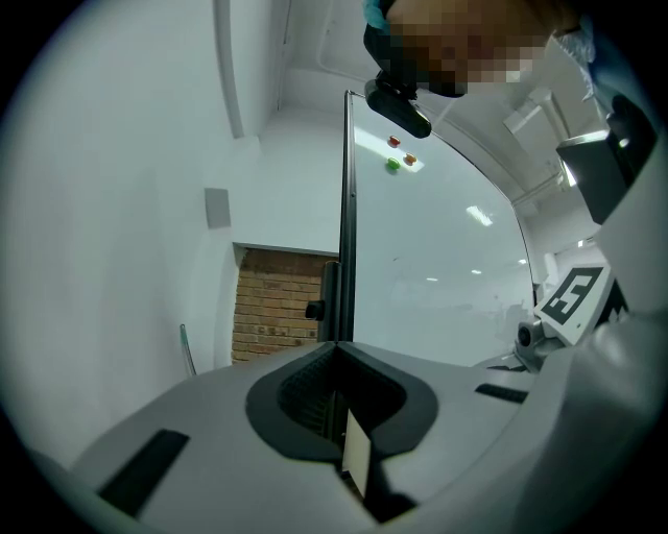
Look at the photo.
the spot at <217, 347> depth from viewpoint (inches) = 26.7
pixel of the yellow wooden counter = can't see any yellow wooden counter
